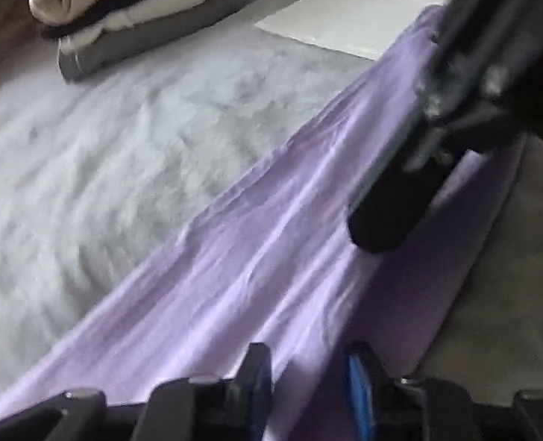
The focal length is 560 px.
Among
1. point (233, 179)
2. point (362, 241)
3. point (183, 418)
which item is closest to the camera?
point (183, 418)

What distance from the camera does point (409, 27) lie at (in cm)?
32.3

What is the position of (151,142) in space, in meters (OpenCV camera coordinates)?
(-0.082, -0.053, 0.370)

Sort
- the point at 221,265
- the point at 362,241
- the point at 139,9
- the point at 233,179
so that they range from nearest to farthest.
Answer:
1. the point at 362,241
2. the point at 221,265
3. the point at 233,179
4. the point at 139,9

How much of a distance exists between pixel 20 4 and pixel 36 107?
1.800 feet

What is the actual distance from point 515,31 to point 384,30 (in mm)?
251

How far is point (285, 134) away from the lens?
1.001ft

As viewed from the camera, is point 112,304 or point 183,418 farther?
point 112,304

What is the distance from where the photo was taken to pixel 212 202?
26.5 centimetres

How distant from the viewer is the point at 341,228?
0.212 meters

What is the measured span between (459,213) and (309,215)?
64 millimetres

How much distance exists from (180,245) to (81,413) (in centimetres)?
16.2

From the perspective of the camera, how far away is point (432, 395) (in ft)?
0.314

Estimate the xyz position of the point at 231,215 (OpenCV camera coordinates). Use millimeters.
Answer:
(-18, -2, 255)

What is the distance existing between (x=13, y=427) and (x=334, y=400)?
0.299ft

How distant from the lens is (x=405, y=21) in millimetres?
343

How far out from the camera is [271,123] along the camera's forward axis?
1.052ft

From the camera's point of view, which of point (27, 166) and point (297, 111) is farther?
point (27, 166)

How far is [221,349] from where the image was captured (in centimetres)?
19.3

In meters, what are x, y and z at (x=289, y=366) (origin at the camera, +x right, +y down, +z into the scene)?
(0.005, 0.042, 0.159)

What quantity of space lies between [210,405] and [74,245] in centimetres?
22.2

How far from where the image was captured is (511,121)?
11.1cm

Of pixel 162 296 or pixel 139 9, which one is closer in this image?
pixel 162 296
